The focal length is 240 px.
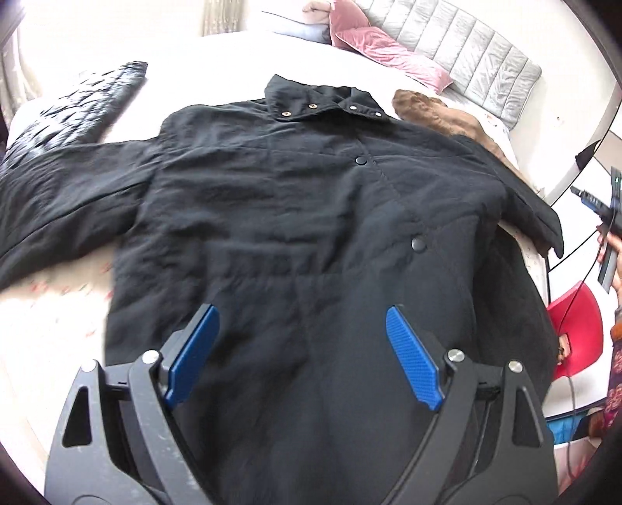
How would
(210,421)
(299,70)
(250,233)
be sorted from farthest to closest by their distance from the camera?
1. (299,70)
2. (250,233)
3. (210,421)

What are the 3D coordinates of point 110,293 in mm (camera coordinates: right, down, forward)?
(-177, 45, 167)

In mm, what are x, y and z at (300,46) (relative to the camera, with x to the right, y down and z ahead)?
(-1, -946, 846)

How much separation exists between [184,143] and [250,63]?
0.543 metres

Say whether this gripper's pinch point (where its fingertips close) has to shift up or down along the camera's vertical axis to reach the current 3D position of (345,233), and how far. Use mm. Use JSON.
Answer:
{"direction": "up", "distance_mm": 46}

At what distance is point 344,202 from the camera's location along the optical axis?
231 mm

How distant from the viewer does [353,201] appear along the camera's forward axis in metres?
0.234

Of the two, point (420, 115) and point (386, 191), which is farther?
point (420, 115)

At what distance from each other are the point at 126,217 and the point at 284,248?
0.149 metres

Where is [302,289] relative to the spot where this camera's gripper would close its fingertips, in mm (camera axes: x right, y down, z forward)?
(1, 0, 55)

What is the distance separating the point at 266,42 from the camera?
0.811 meters

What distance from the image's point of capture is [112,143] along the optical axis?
0.227m

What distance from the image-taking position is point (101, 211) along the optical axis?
16.3 cm

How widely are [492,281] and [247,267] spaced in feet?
1.004

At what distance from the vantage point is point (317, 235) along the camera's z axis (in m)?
0.210

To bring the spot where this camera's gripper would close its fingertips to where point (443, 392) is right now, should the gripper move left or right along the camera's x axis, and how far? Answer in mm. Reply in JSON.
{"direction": "right", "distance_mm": 46}

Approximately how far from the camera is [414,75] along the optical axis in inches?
35.39

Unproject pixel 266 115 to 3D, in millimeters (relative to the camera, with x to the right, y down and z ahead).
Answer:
(-50, -192, 314)

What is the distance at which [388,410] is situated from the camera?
133 millimetres

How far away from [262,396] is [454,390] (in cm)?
12.2

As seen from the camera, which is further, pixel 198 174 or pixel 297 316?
pixel 198 174

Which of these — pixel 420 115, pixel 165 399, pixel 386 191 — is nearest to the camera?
pixel 165 399

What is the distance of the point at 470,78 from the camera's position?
91.5 centimetres

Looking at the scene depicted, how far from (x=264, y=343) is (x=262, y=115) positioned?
0.984ft

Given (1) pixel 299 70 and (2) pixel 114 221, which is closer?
(2) pixel 114 221

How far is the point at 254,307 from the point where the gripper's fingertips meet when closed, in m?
0.052

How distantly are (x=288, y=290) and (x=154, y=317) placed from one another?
0.103 m
